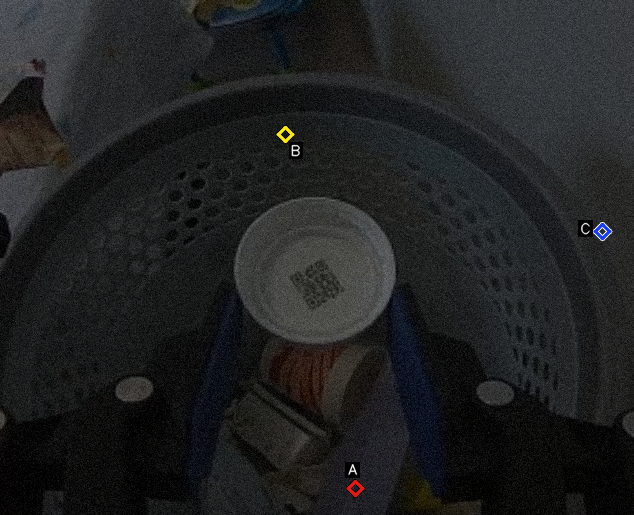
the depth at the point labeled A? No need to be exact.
12 inches
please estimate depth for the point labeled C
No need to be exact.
10 inches
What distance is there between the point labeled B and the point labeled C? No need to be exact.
8 inches
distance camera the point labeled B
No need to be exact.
10 inches
